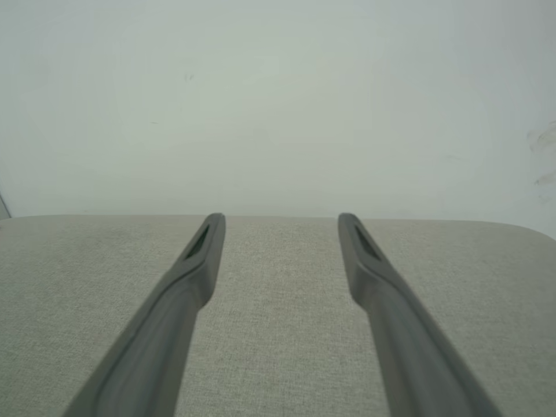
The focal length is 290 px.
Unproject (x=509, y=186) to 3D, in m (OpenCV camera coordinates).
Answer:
(0.498, -0.048, 0.596)

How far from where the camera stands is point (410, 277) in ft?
1.098

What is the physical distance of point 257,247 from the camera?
40.9cm

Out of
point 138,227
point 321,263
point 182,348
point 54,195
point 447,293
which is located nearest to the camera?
point 182,348

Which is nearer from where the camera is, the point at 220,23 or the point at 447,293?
the point at 447,293

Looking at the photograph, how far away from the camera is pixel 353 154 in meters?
0.619

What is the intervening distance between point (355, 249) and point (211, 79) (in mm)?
613

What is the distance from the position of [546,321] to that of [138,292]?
434 mm

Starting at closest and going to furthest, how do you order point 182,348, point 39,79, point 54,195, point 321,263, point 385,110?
point 182,348, point 321,263, point 385,110, point 39,79, point 54,195

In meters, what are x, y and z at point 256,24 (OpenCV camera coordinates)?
(-0.043, -0.363, 0.548)

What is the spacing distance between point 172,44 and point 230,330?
583mm

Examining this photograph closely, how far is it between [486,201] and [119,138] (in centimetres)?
86.3

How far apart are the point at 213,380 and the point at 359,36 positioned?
23.43 inches

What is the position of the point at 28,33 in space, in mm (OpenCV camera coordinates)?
(-573, -401, 616)

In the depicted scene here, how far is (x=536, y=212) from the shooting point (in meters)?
0.609

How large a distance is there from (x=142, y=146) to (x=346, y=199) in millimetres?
507

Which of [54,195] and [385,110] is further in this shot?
[54,195]

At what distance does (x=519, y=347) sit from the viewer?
24.7cm

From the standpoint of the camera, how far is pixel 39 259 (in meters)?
0.410

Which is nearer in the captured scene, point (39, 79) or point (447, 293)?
point (447, 293)

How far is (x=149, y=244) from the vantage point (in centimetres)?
43.6

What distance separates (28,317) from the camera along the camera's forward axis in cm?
30.1

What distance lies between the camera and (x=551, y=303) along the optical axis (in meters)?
0.293
